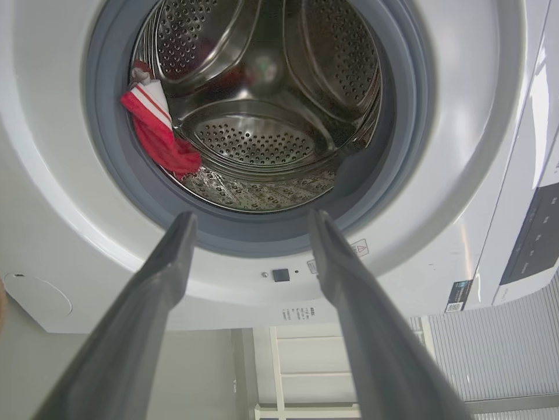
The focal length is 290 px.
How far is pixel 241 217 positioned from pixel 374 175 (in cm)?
19.3

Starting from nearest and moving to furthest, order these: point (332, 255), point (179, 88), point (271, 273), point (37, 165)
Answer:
point (332, 255), point (37, 165), point (271, 273), point (179, 88)

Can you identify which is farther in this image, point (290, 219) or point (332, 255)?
point (290, 219)

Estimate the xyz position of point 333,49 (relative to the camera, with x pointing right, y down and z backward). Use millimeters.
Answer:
(109, -321, -572)

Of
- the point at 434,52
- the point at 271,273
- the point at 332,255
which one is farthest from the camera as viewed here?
the point at 271,273

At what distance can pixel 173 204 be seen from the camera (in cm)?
36.9

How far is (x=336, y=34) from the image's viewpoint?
55.7cm

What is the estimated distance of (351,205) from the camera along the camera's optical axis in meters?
0.347

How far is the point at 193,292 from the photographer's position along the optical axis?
0.409 m

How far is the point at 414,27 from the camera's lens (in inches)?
9.48

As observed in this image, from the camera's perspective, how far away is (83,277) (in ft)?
1.287

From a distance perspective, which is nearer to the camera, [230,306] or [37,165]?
[37,165]

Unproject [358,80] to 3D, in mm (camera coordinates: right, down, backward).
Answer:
(162, -266, -594)

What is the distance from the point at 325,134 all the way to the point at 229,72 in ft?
0.847

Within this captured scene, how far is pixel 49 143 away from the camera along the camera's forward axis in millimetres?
296

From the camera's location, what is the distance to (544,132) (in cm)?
27.8

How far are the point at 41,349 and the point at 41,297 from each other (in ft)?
0.541

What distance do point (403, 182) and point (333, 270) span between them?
273 mm

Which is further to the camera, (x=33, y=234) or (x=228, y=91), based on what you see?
(x=228, y=91)

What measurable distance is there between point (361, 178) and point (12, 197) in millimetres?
423

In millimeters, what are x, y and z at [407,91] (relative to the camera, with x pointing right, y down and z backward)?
(116, -108, -266)

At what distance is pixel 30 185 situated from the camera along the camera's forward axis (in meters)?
0.303

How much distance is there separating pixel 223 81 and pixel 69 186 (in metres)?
0.403
